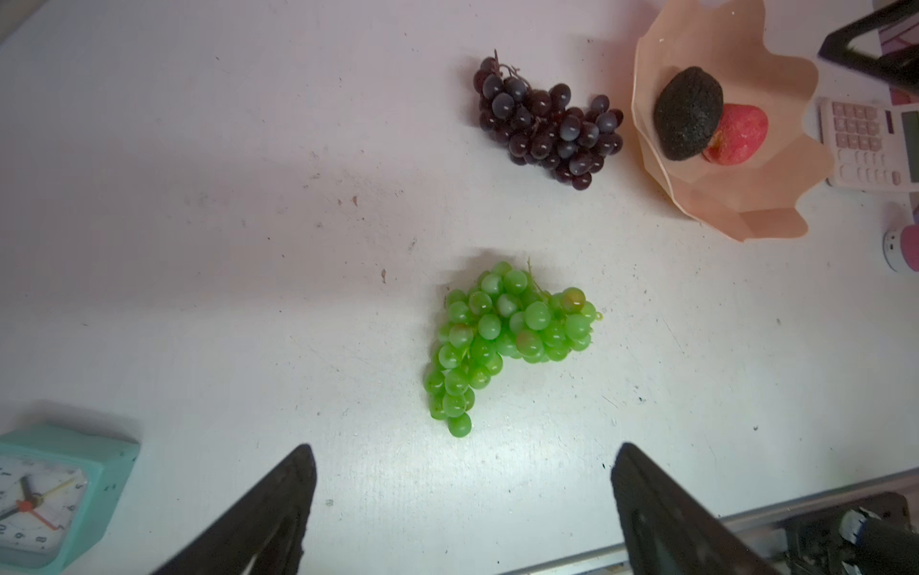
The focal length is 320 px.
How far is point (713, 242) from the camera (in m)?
0.371
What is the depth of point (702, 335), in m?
0.351
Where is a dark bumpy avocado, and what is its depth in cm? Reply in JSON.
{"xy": [690, 102], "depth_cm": 32.9}
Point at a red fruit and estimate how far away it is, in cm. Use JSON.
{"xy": [738, 138], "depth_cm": 33.9}
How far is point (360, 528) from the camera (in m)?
0.244
